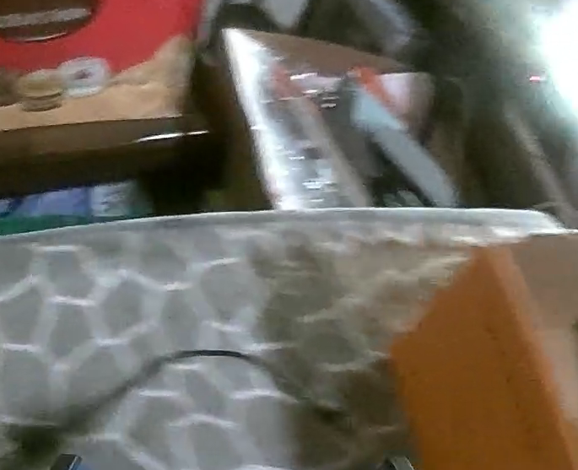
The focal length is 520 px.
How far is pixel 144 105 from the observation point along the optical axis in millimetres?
580

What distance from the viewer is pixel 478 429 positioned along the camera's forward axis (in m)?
0.193

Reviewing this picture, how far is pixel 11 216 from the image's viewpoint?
0.587m

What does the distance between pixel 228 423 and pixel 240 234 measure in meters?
0.105

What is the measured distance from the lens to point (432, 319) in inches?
8.88

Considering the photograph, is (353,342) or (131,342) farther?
(353,342)

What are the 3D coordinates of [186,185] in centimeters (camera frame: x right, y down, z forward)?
(-13.1, -6.6, 66.5)

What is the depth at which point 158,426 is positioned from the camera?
204mm

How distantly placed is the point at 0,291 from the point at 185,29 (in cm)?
38.9

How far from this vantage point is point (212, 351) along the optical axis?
23.3cm

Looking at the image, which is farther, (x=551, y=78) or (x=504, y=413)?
(x=551, y=78)

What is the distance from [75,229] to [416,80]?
0.659 metres

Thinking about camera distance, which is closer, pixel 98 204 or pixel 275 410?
pixel 275 410

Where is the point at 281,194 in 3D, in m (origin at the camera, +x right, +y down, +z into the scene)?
(-0.007, -0.040, 0.513)

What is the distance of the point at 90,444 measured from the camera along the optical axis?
0.189 meters

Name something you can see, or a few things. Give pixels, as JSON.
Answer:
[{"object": "thin black cable", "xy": [151, 375]}]

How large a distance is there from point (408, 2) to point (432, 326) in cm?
88.6

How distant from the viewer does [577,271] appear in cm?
26.0
